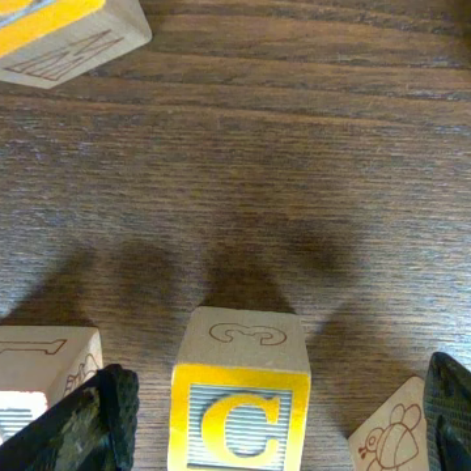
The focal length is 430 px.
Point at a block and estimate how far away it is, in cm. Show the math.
Pixel: (241, 373)
Edges: (171, 387), (309, 395)
Size in the image = √((309 − 171)² + (395 − 387)²) = 138 px
True size ≈ 2.9 cm
Distance from the camera = focal length × true size ÷ size in the image = 430 × 2.9 ÷ 138 = 9.0 cm
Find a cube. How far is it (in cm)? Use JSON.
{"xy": [20, 41], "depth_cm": 7.4}
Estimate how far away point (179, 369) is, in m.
0.089
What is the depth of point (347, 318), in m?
0.119
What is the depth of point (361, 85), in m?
0.104
